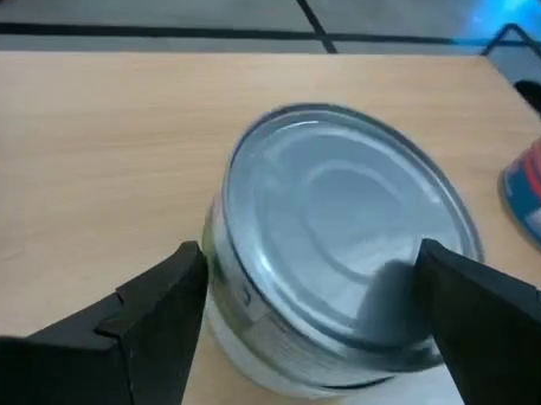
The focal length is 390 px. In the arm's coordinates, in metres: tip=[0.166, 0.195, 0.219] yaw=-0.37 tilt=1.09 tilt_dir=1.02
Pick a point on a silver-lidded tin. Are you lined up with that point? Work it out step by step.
Silver-lidded tin: pixel (335, 197)
Where the gripper would land if lowered straight down: (310, 262)
Offset right in the picture ≈ 0.004 m
Offset up in the picture ≈ 0.017 m
Picture right, in the arm's axes = (cos(yaw), sin(yaw)) = (cos(-0.37), sin(-0.37)) = (0.932, -0.362)
Picture up, in the arm's axes = (-sin(yaw), cos(yaw)) = (0.362, 0.932)
Move = offset right · picture right + offset up · picture up = 0.004 · (0.932, -0.362) + 0.017 · (0.362, 0.932) = (0.010, 0.014) m
Goal = tip + move = (0.166, 0.195) + (0.010, 0.014) = (0.176, 0.209) m
Distance to move = √(0.010² + 0.014²) = 0.017 m
Lined up (within 0.02 m)? 0.017 < 0.02, so yes
